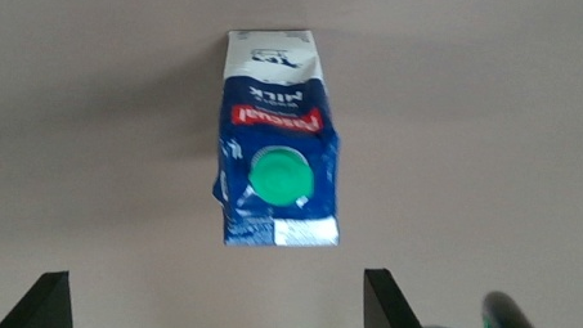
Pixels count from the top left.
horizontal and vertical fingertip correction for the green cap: Right: 3 centimetres, up: 0 centimetres.
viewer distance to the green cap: 28 centimetres.
